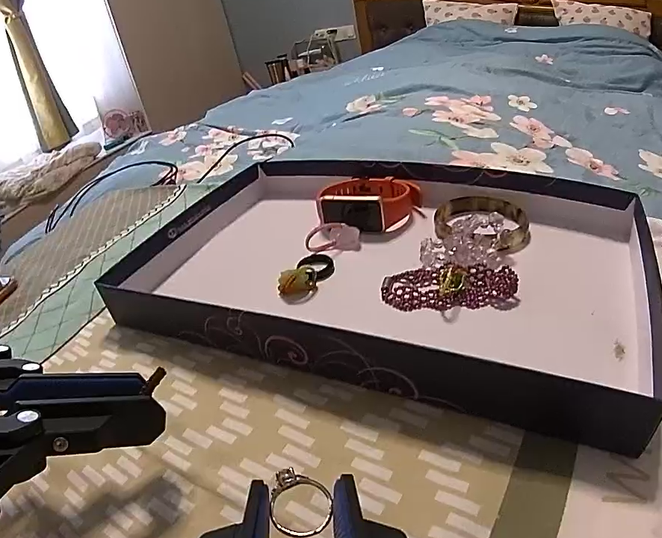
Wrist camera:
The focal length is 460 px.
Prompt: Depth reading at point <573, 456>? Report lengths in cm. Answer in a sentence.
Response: I'd say 14.4 cm.

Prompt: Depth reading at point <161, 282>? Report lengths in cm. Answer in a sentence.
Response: I'd say 30.5 cm.

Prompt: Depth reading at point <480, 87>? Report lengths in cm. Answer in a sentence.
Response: I'd say 88.9 cm.

